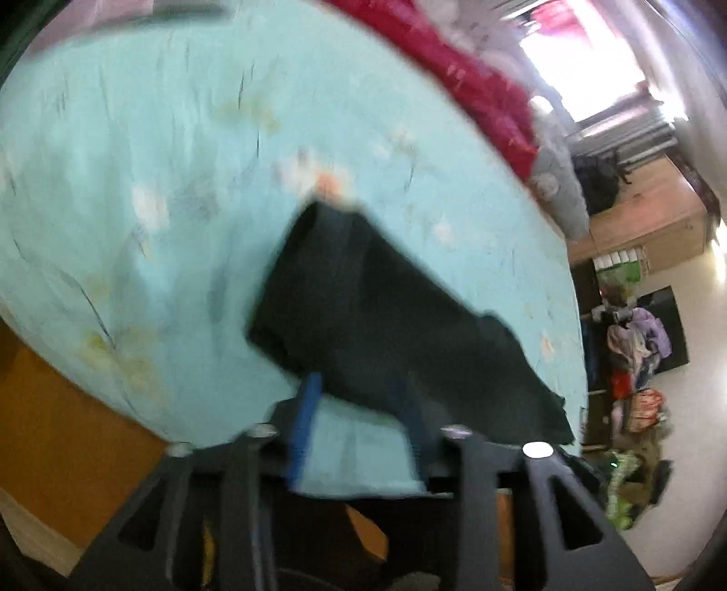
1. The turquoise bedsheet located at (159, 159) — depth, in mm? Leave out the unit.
149
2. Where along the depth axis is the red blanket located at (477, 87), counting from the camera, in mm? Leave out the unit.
714
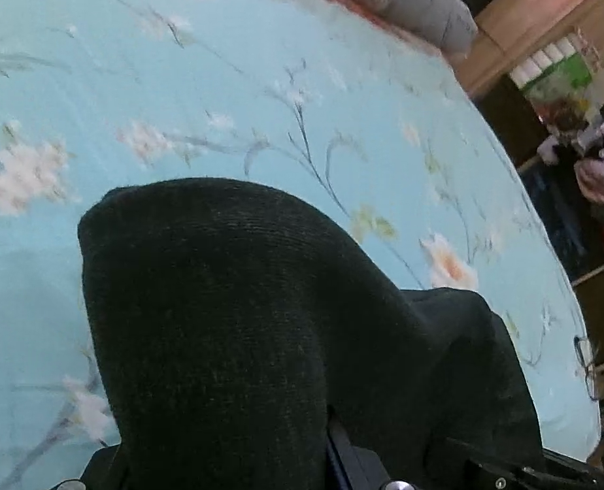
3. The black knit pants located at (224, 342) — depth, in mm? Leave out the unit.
86
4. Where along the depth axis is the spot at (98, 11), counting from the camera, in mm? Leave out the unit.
346
